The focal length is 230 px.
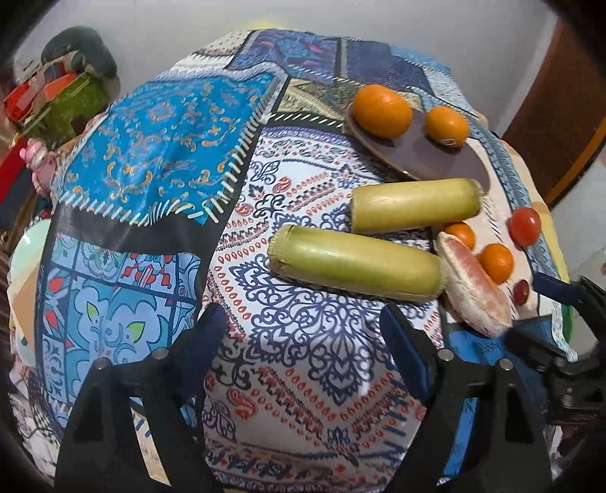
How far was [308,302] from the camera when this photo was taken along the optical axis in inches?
5.67

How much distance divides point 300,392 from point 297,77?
1.302ft

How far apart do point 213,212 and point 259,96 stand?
171 millimetres

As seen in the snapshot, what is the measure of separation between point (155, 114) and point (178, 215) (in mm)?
151

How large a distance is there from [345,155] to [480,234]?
0.527 feet

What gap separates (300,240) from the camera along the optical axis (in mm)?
134

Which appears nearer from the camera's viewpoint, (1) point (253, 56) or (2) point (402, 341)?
(2) point (402, 341)

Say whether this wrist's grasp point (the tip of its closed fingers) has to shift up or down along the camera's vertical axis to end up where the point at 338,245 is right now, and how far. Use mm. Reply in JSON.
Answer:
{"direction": "up", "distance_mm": 35}

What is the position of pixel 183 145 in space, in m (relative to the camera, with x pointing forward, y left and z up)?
(0.190, 0.117, 0.096)

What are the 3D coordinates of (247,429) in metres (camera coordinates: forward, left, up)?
(0.088, 0.029, -0.094)

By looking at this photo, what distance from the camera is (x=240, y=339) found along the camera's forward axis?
11.9 cm

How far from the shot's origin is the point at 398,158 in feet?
0.72

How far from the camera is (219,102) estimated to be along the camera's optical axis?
231 mm

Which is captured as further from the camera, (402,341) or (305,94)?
(305,94)

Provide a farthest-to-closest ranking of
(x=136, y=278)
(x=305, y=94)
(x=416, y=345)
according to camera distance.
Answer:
(x=305, y=94), (x=136, y=278), (x=416, y=345)

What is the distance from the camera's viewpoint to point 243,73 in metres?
0.28

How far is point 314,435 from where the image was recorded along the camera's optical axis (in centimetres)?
9.0

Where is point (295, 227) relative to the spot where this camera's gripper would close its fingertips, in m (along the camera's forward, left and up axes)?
(0.010, 0.005, 0.045)

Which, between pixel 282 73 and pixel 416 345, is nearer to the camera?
pixel 416 345

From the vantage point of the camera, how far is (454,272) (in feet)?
0.44

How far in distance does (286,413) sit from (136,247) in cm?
16.2

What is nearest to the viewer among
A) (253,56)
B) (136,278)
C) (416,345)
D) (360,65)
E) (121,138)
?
(416,345)

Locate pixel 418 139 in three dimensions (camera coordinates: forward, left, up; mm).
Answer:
(252, -147, 135)

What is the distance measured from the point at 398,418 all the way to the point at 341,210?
6.14 inches

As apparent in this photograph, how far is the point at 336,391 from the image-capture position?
0.364 ft

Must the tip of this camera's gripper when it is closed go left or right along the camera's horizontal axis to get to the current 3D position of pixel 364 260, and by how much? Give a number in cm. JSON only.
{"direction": "right", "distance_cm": 3.5}

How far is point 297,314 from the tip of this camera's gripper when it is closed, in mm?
12
